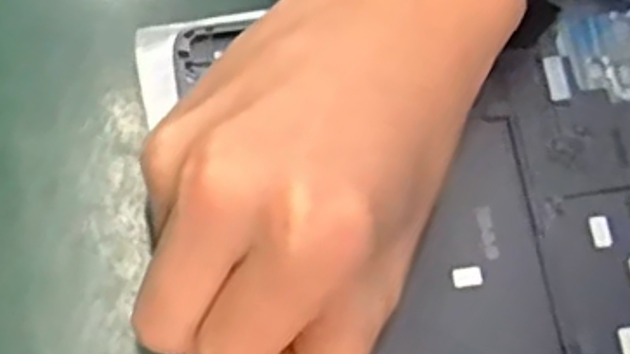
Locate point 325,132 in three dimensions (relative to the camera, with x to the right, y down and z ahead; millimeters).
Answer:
(2, -11, 248)

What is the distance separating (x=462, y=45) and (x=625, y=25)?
3.78 inches

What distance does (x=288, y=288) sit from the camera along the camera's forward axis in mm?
237

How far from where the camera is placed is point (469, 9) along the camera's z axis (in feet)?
0.934

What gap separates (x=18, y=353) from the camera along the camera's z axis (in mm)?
296

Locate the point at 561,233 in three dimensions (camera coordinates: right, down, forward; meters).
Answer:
(0.077, 0.017, 0.331)

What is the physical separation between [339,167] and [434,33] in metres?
0.061

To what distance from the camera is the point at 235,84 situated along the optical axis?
26.5 centimetres

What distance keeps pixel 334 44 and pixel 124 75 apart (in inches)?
3.33

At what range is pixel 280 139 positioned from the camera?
0.244 metres

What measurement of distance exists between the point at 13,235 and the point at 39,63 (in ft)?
0.185

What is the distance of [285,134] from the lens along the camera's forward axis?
0.805 feet

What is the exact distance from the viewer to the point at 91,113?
0.318 metres

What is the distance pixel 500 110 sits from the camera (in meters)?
0.337

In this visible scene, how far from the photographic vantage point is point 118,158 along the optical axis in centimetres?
31.6

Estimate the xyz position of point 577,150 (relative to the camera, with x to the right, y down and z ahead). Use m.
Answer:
(0.083, -0.009, 0.337)

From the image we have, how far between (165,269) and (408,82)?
81mm

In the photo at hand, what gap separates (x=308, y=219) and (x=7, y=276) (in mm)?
116
